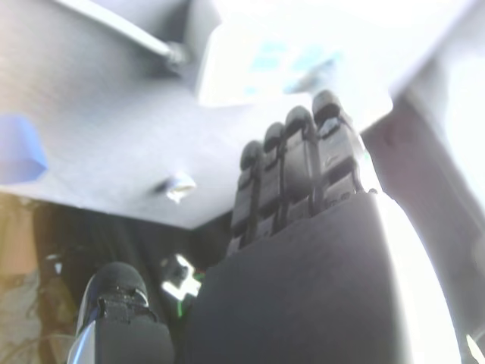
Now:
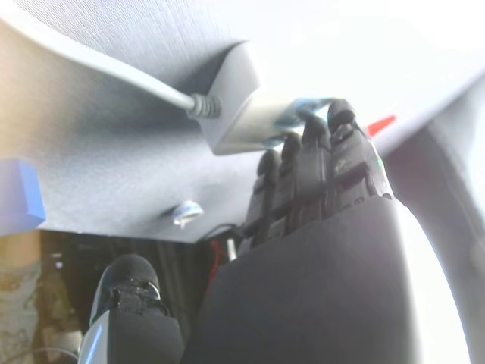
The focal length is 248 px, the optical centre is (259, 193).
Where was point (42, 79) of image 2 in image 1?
[36, 25]
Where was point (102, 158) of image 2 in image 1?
[94, 117]
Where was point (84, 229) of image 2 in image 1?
[83, 203]
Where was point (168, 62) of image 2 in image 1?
[146, 9]
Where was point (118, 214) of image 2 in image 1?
[114, 187]
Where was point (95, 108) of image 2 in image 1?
[84, 59]
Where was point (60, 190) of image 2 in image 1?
[57, 153]
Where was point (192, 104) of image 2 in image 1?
[170, 48]
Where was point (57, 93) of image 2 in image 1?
[49, 41]
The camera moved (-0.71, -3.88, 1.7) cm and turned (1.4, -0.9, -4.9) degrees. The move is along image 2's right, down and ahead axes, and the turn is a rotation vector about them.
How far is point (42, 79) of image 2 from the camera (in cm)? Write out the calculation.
Match in image 1: (36, 25)
Lens distortion: too large to triangulate
Depth ≈ 10.2 cm
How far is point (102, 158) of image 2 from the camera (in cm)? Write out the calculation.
Match in image 1: (94, 117)
Lens distortion: small
Corrected for the turn = (94, 117) rotated by (-1.4, 0.9, 4.9) degrees = (107, 111)
Disparity in y = 111 - 158 = -47 px
Pixels from centre = 111 - 193 = -82 px
Depth = (focal length * move down - pixels from centre * move ahead) / disparity = (248 * (-3.88) - (-82) * 1.7) / (-47) = (-962.24 - (-139.4)) / (-47) = -822.84 / (-47) = 17.5 cm
